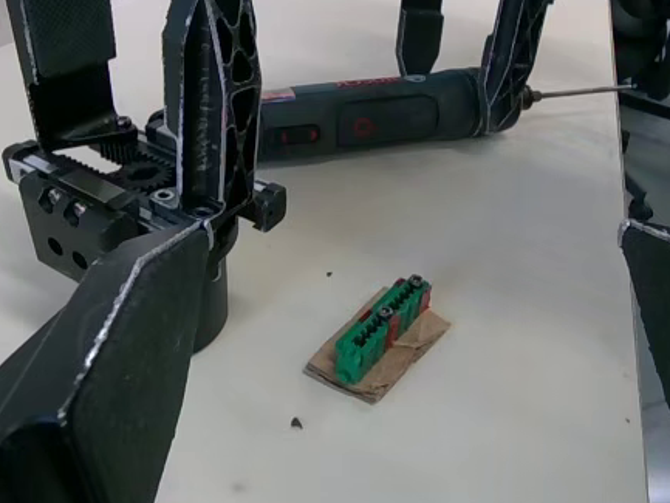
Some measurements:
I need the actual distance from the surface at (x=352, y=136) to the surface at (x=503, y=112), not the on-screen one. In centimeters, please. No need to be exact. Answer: approx. 8 cm
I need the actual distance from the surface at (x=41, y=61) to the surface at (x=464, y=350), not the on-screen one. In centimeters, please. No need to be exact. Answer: approx. 16 cm
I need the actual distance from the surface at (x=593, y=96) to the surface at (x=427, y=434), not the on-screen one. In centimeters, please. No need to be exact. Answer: approx. 30 cm
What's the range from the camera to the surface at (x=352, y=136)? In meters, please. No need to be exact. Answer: approx. 0.30 m
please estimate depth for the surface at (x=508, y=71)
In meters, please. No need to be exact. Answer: approx. 0.30 m
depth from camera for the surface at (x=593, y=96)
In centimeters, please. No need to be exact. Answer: approx. 40 cm
